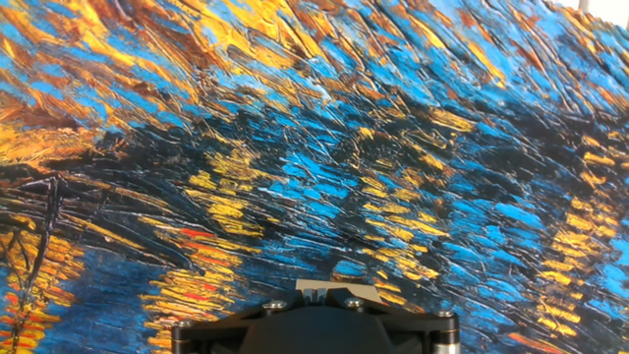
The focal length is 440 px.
Say the depth of the spot at pixel (65, 172).
Answer:
0.335 m
What's the as-the-crow-flies distance from the spot at pixel (143, 109) to the spot at pixel (179, 177)?
Answer:
0.056 m
How far into the scene is the spot at pixel (550, 114), counting from the camera?
Answer:
0.341 m
